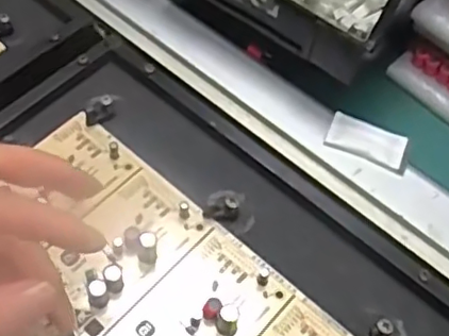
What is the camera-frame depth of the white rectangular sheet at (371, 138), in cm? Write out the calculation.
Edge pixels: (328, 128), (404, 157)
True size across the view ≈ 4.9 cm
Size in the image = sqrt((404 - 328)^2 + (157 - 128)^2) = 81 px
Focal length ≈ 650 px
Distance from the camera = focal length * true size / size in the image = 650 * 4.9 / 81 = 39.3 cm
